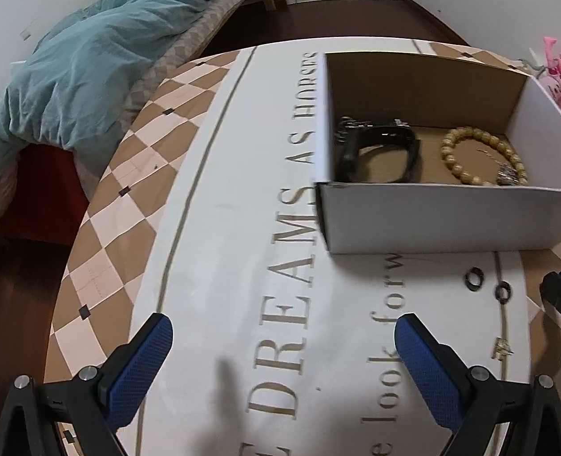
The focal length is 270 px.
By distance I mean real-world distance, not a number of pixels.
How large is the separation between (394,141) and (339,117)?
4.9 centimetres

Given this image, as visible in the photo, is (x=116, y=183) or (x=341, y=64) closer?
(x=341, y=64)

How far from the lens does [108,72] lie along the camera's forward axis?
281 millimetres

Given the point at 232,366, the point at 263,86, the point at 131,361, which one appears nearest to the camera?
the point at 131,361

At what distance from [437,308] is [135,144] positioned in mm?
326

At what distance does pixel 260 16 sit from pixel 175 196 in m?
2.158

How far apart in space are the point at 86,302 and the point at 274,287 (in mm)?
166

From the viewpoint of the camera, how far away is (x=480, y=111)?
0.552 feet

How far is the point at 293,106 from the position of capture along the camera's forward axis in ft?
0.793

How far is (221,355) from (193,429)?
5.4cm

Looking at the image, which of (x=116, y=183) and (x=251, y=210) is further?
(x=116, y=183)

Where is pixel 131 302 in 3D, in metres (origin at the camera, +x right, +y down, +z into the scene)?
(-0.110, 0.055, 0.175)

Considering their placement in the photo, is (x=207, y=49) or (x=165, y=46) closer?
(x=165, y=46)

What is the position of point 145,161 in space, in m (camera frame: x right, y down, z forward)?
(-0.139, -0.070, 0.252)

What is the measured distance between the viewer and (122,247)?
203mm

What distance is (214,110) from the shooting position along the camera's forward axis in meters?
0.266

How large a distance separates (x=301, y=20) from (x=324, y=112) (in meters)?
1.887

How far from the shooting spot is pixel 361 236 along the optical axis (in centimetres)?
13.8

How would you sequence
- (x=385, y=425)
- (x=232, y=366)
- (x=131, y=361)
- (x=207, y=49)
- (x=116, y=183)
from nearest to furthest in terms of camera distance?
(x=131, y=361)
(x=385, y=425)
(x=232, y=366)
(x=116, y=183)
(x=207, y=49)

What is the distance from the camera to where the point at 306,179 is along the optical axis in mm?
196

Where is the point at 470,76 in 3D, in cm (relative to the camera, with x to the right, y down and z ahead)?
(14.3, -11.6, 14.5)

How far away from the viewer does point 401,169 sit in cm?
18.3

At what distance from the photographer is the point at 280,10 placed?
5.458 feet
